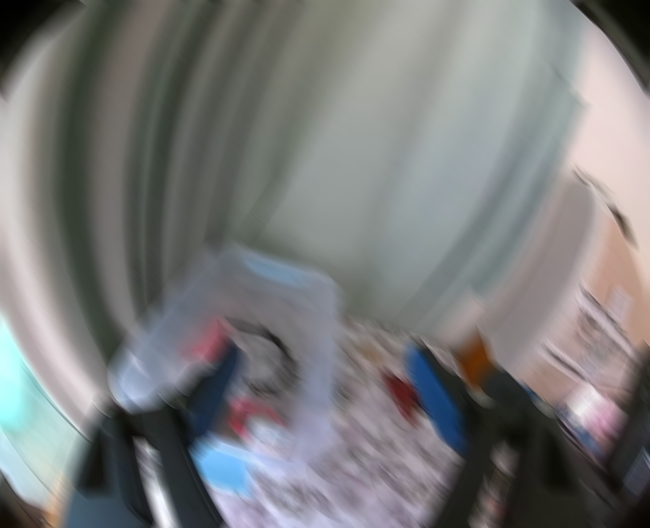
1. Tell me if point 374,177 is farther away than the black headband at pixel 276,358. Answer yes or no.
no
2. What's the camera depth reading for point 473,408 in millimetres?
64
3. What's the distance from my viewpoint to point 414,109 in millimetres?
295
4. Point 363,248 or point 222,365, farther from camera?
point 363,248
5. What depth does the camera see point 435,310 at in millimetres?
536
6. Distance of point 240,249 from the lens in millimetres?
389
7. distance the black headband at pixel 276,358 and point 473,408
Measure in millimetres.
408
